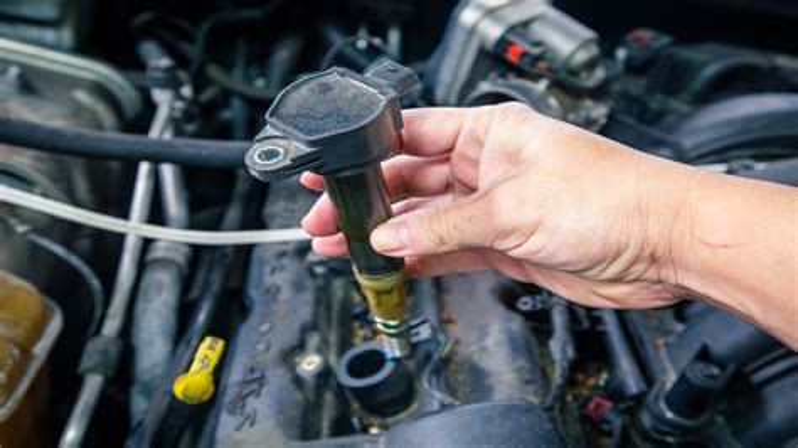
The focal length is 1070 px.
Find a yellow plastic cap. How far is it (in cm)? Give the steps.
Pixel: (199, 373)
Opposite edges: (186, 401), (218, 339)
Size in pixels = √((218 − 186)² + (401 − 339)²) = 70 px
Physical size ≈ 4.5 cm
Depth = focal length × physical size ÷ size in pixels = 1070 × 4.5 ÷ 70 = 68.8 cm
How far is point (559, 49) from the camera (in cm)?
83.2
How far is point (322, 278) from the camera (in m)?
0.80
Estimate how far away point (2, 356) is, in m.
0.65
